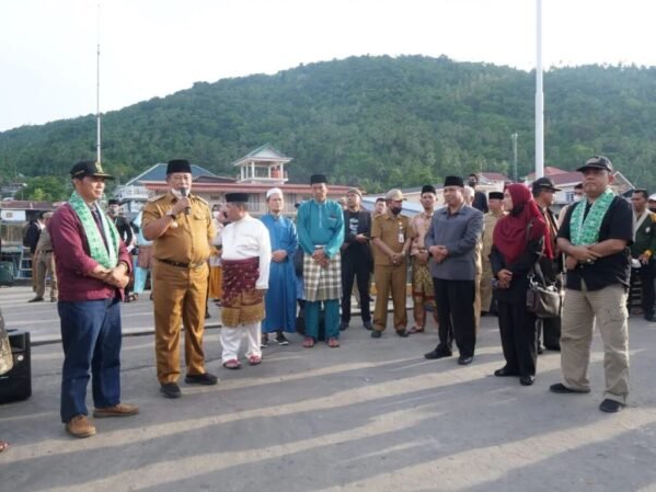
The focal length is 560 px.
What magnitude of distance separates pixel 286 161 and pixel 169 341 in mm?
44851

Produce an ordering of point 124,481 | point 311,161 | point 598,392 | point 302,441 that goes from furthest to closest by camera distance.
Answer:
point 311,161 → point 598,392 → point 302,441 → point 124,481

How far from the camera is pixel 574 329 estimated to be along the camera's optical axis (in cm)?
494

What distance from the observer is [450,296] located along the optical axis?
20.2 feet

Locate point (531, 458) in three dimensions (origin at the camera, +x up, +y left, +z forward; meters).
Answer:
(-1.37, -1.31, 3.59)

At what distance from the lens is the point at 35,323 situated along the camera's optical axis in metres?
8.56

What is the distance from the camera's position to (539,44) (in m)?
12.5

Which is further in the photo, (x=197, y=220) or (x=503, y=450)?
(x=197, y=220)

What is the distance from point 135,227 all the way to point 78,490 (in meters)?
10.3

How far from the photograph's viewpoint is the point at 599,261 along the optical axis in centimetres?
467

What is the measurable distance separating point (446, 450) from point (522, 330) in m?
2.05

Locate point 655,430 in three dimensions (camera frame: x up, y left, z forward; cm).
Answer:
(-134, -239, 407)

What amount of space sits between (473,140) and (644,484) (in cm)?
5513

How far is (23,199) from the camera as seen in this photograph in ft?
163

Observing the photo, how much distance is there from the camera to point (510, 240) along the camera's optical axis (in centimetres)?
544

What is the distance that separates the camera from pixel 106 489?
3.24m

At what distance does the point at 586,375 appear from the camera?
5045 millimetres

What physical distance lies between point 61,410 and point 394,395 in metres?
2.70

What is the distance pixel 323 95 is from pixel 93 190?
73668mm

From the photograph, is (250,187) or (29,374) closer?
(29,374)

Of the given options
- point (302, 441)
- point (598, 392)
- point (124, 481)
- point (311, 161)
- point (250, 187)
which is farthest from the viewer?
point (311, 161)

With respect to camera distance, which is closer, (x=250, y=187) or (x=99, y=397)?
(x=99, y=397)

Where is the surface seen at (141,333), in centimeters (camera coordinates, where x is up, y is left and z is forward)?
(-121, 257, 768)
